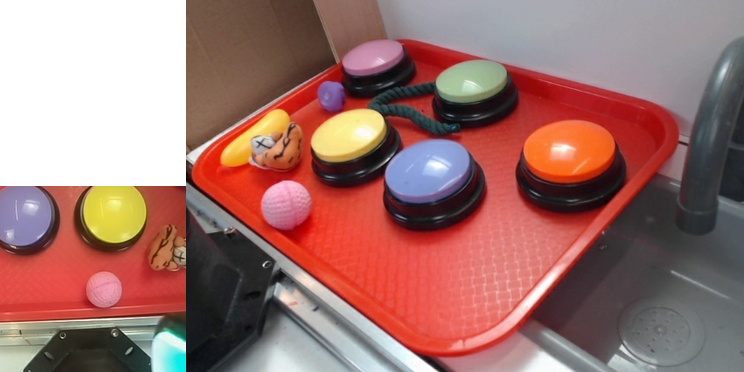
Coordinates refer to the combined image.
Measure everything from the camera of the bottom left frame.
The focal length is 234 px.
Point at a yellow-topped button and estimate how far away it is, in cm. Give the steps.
Position in the image: (110, 213)
Edges: (83, 219), (145, 203)
Apparent size = √((145 - 83)² + (219 - 203)²) = 64 px
True size ≈ 7.1 cm
Depth = focal length × true size / apparent size = 234 × 7.1 / 64 = 26.0 cm
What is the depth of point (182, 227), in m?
0.292
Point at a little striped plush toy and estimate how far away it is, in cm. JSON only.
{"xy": [168, 248], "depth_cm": 26.3}
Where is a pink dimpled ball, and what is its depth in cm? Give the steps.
Position in the image: (103, 288)
Edges: (85, 289), (122, 289)
Apparent size = 122 - 85 = 37 px
True size ≈ 4.0 cm
Depth = focal length × true size / apparent size = 234 × 4.0 / 37 = 25.3 cm
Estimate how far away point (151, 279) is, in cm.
28.8
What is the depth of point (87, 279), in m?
0.286
